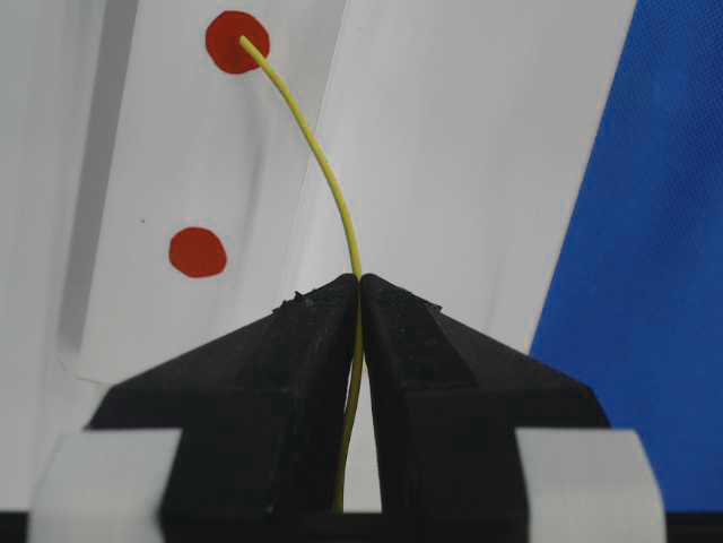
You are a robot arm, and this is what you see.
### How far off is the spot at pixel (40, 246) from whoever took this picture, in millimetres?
Roughly 232 mm.

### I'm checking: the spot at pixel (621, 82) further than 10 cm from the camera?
Yep.

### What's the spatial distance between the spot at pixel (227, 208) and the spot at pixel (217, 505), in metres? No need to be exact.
Roughly 0.15 m.

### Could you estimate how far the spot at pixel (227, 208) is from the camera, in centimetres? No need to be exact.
Roughly 21 cm.

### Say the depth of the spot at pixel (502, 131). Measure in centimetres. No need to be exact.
Roughly 23 cm.

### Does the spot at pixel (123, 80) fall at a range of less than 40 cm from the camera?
Yep.

